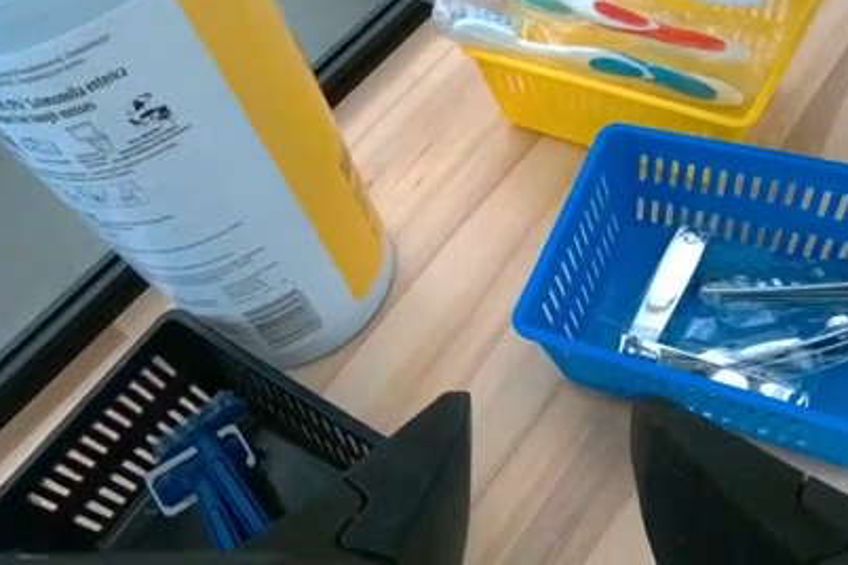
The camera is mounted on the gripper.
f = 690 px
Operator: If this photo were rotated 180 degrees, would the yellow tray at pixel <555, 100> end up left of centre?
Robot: yes
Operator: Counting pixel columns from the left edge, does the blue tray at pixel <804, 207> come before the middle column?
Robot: no
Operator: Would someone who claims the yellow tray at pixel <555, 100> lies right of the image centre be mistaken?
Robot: no
